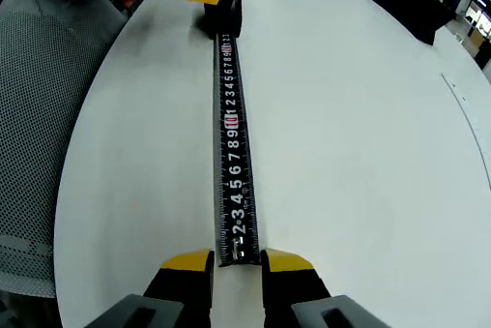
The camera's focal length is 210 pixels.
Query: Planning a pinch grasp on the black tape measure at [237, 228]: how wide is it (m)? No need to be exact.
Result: 0.02 m
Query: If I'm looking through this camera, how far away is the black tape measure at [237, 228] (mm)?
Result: 120 mm
